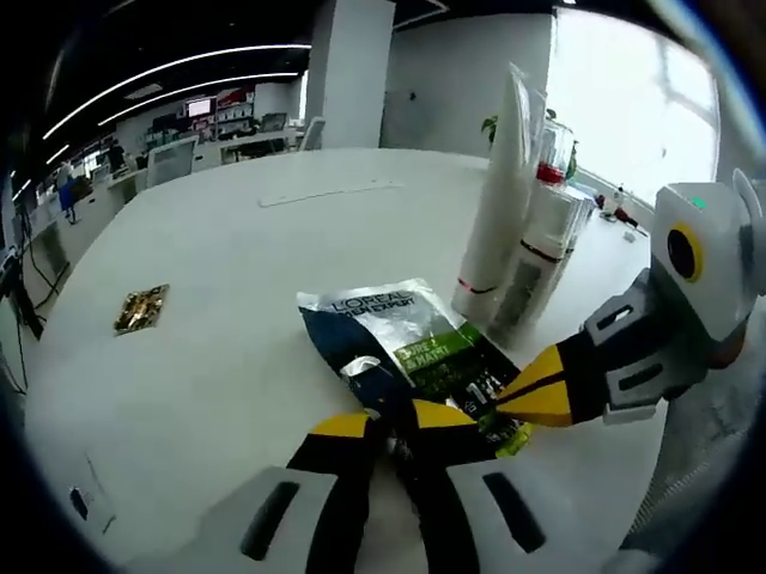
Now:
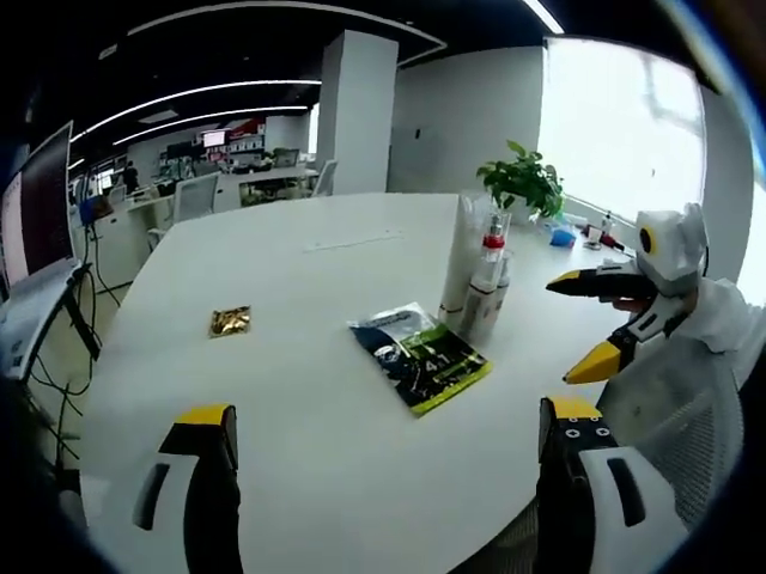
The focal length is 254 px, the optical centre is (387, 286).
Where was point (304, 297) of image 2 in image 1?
[242, 266]
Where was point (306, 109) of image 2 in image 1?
[297, 75]
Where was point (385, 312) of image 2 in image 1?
[369, 289]
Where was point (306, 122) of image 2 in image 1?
[297, 89]
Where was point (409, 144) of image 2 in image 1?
[404, 106]
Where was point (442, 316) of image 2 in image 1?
[461, 299]
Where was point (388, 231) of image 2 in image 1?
[376, 181]
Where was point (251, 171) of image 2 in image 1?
[235, 136]
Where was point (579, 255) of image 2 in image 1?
[597, 225]
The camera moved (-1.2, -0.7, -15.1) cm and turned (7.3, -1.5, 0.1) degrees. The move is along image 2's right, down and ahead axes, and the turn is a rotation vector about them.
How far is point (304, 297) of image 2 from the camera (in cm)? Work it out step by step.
Match in image 1: (242, 266)
Lens distortion: too large to triangulate
Depth by eye ~ 38.5 cm
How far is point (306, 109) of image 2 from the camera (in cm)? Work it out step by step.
Match in image 1: (297, 75)
Lens distortion: too large to triangulate
Depth by eye ~ 472.6 cm
